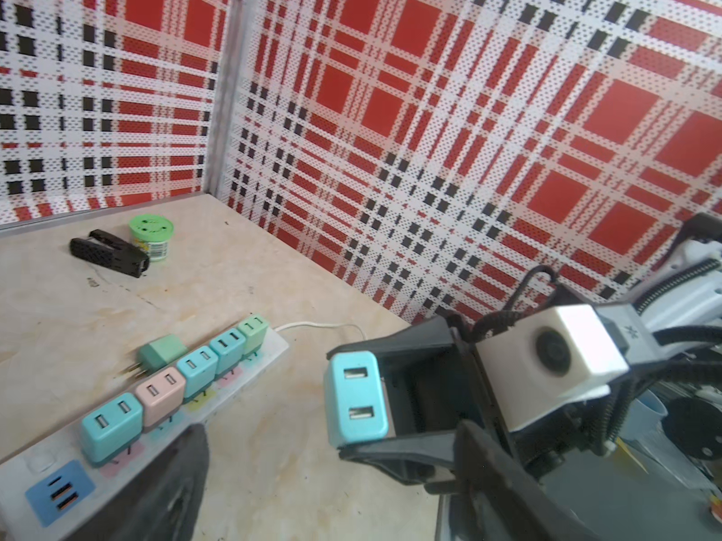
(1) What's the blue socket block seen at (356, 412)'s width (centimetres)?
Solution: 3 cm.
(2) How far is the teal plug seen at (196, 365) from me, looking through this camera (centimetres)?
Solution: 32 cm.
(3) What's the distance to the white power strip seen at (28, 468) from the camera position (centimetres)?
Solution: 25 cm.
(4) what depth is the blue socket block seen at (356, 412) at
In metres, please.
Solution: 0.15 m.
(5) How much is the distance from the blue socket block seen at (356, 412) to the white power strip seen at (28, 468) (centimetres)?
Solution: 29 cm.
